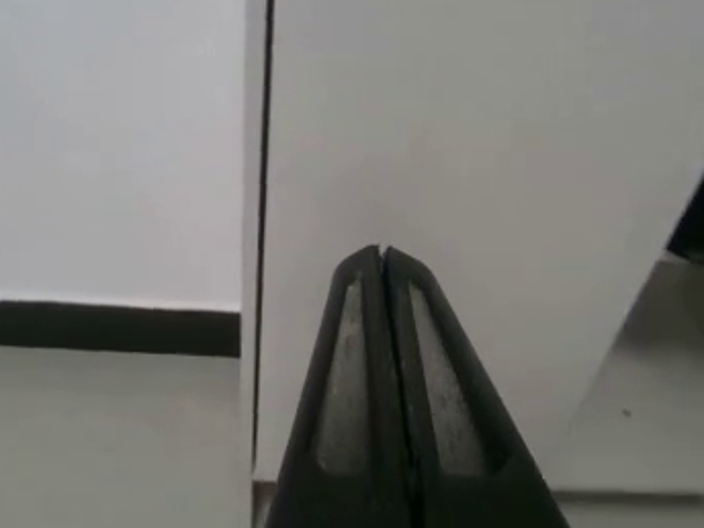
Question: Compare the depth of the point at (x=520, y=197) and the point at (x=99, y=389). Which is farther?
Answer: point at (x=99, y=389)

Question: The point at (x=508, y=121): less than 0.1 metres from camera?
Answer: no

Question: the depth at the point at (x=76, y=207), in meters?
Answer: 0.652

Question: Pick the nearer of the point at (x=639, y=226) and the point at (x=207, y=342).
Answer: point at (x=639, y=226)

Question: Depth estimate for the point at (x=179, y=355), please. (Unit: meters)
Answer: 0.750

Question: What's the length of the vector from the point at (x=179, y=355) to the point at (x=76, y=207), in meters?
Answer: 0.201

